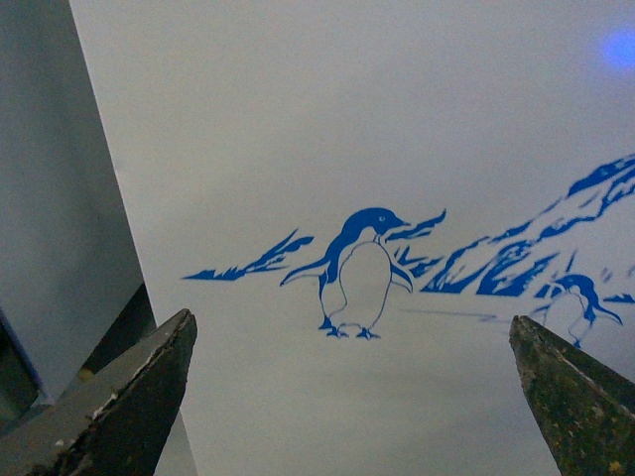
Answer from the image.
Is the arm lined up on the blue penguin graphic at pixel x=355, y=252, give or take 4.4 cm? Nope.
Tell me the along-axis distance from the gripper's tips to the blue penguin graphic at pixel x=355, y=252. 15.8 cm more.
